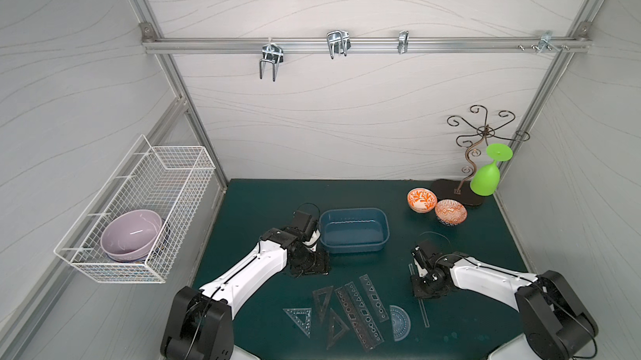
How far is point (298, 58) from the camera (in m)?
0.878
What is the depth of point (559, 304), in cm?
50.4
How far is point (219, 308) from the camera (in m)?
0.437
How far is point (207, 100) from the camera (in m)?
0.973
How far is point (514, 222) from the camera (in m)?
1.164
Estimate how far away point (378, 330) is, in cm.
84.6
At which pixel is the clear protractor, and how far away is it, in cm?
(400, 324), 85.9 cm
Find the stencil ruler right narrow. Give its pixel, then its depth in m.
(379, 309), 0.885 m
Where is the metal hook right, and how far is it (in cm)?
(545, 41), 77.5 cm
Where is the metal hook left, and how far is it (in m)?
(273, 54), 0.794 m
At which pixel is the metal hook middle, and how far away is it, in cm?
(338, 39), 77.6 cm
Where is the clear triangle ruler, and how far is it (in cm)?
(302, 316), 87.2 cm
